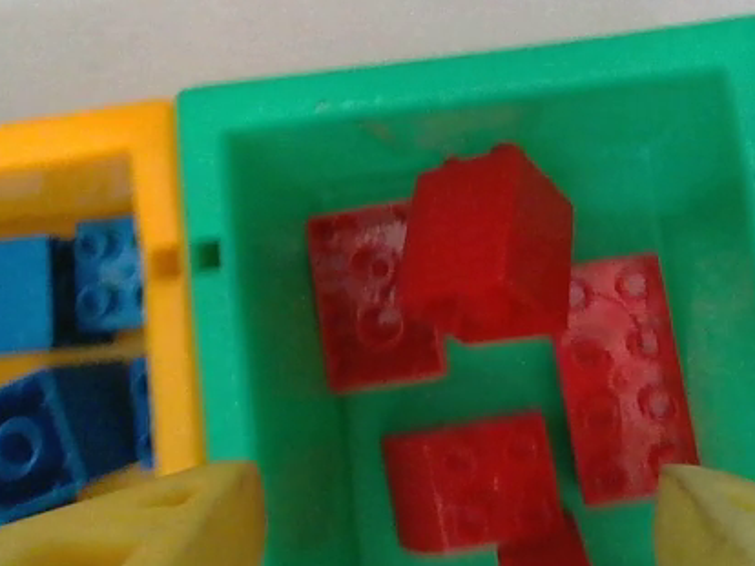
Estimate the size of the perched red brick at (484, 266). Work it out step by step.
Physical size ~ 4.7 cm
Endpoints: (481, 342), (491, 151)
Size in the image = sqrt((491 - 481)**2 + (342 - 151)**2) = 191 px
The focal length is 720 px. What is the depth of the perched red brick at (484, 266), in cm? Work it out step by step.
Depth = focal length * physical size / size in the image = 720 * 4.7 / 191 = 17.7 cm
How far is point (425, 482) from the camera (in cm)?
18.6
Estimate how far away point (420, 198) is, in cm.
17.9
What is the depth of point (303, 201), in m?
0.20
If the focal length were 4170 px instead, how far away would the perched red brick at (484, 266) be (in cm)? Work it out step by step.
Depth = focal length * physical size / size in the image = 4170 * 4.7 / 191 = 102.6 cm
